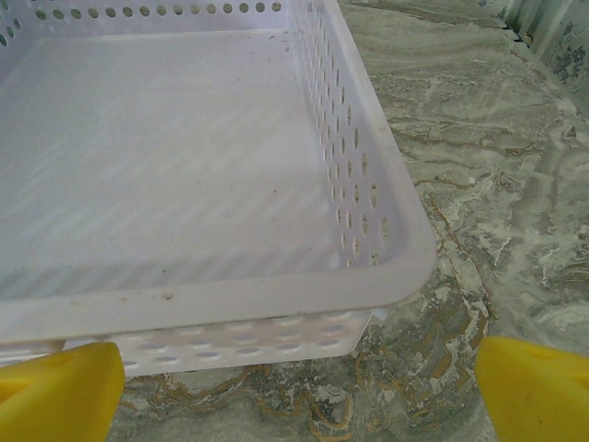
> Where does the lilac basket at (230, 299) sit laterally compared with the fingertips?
0.017m left
